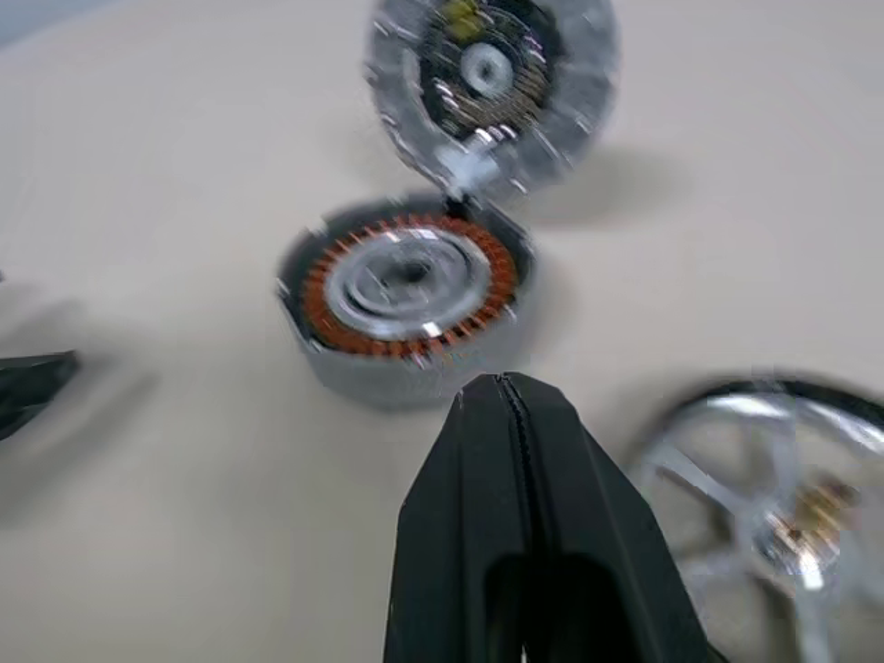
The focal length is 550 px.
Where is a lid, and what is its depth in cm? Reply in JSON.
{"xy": [492, 89], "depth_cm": 19.8}
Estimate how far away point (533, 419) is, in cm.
7.7
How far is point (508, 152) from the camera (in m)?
0.204
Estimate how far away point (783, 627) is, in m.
0.125
